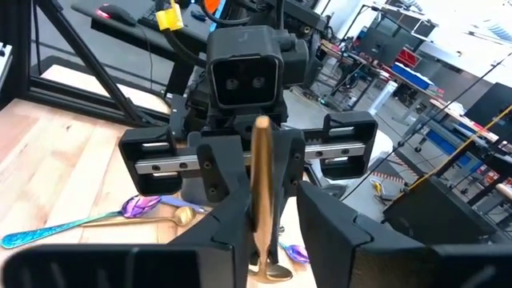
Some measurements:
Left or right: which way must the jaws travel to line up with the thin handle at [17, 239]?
left
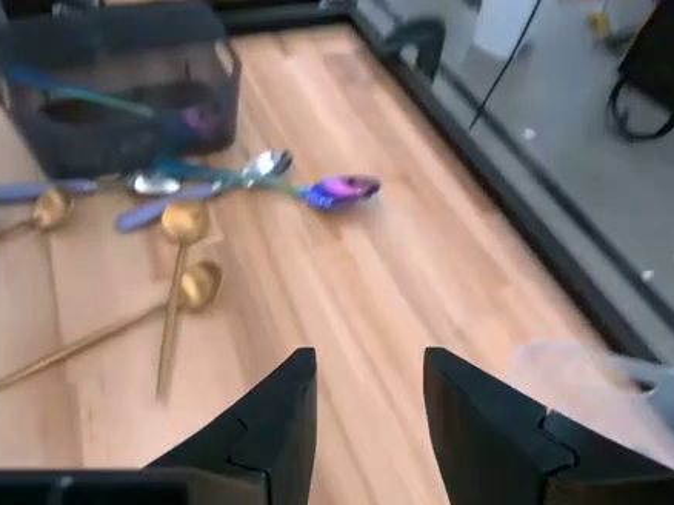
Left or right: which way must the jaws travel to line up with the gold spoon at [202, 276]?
left
